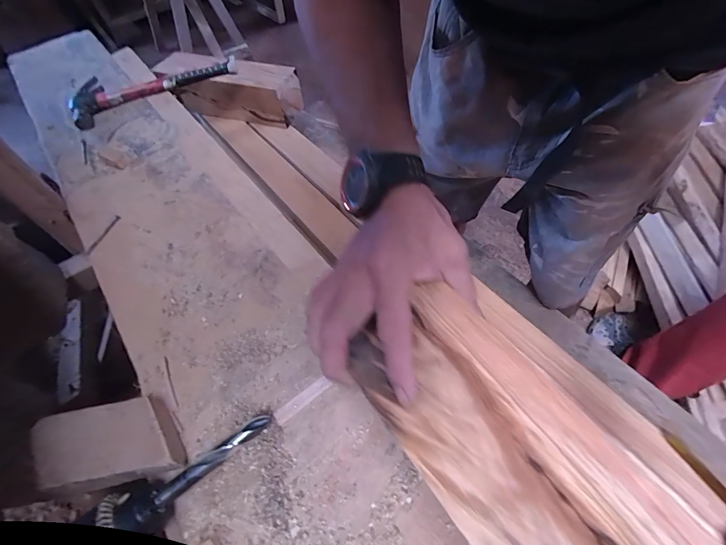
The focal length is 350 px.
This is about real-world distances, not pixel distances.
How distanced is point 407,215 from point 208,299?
29.9 centimetres

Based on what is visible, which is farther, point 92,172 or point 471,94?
point 92,172

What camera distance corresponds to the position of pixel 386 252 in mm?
249

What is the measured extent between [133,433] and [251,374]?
0.12 m

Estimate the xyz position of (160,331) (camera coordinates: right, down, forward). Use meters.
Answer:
(-0.246, 0.072, 0.424)

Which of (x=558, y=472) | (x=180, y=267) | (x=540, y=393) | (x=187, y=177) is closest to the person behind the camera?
(x=558, y=472)

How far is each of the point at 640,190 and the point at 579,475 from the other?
36.8 cm

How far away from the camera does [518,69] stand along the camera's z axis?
414 millimetres

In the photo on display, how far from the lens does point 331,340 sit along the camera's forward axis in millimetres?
258

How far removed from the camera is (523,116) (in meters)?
0.44

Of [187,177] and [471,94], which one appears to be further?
[187,177]

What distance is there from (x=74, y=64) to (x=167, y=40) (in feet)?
5.41

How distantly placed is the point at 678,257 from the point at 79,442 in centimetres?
124.3

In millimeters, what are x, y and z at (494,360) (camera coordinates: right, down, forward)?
(91, 61, 242)

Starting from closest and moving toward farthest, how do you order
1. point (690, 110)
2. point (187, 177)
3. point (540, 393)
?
point (540, 393) → point (690, 110) → point (187, 177)

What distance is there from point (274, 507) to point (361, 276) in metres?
0.23

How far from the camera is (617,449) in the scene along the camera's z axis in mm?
202

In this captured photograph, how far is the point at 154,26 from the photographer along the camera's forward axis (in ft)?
6.48

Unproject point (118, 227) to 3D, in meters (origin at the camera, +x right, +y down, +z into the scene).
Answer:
(-0.361, -0.066, 0.514)

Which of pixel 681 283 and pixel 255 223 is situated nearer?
pixel 255 223

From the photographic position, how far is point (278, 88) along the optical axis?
79.4 centimetres

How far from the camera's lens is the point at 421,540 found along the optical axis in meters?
0.30

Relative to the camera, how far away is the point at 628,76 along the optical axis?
35.5cm
